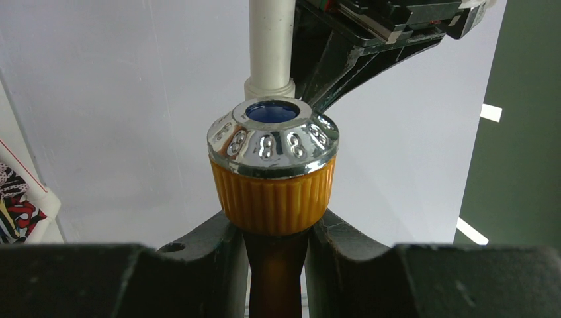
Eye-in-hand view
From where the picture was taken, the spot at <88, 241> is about 605 mm away.
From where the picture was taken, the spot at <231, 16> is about 494 mm away.
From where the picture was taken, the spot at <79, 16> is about 456 mm away.
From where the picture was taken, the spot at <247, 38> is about 512 mm away.
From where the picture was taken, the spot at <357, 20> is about 151 mm away.
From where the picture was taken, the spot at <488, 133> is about 1045 mm away.
